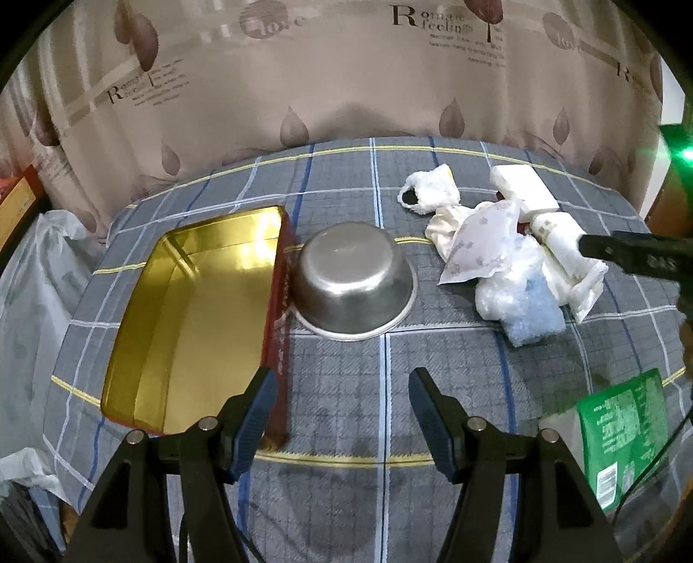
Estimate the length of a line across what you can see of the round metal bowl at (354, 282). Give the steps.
Real size ≈ 11.0 cm
Edges: (354, 222), (354, 340)
Size in the image = 340 - 222 = 118 px
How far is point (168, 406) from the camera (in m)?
0.203
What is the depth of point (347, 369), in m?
0.212
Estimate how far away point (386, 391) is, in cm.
19.7
